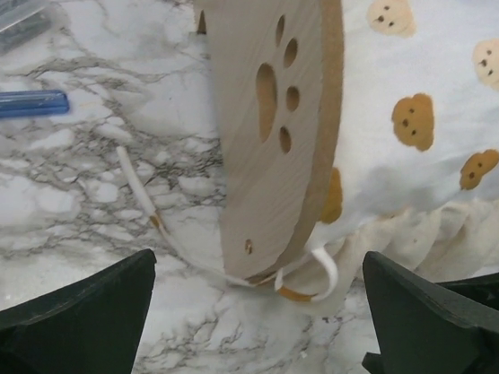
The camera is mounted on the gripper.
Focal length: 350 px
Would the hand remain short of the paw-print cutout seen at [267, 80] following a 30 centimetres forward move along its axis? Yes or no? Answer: no
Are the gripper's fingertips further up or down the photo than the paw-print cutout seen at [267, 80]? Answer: down
